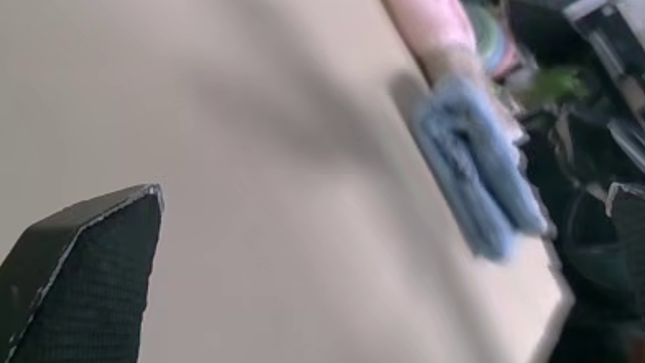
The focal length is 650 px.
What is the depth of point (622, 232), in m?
0.098
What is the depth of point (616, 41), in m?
0.321
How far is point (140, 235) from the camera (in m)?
0.097
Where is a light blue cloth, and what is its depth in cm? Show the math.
Pixel: (469, 155)
Endpoints: (436, 84), (515, 241)
Size in the image = sqrt((515 - 436)**2 + (241 - 84)**2) = 176 px
Real size ~ 14.2 cm
Depth = focal length * real size / size in the image = 650 * 14.2 / 176 = 52.4 cm
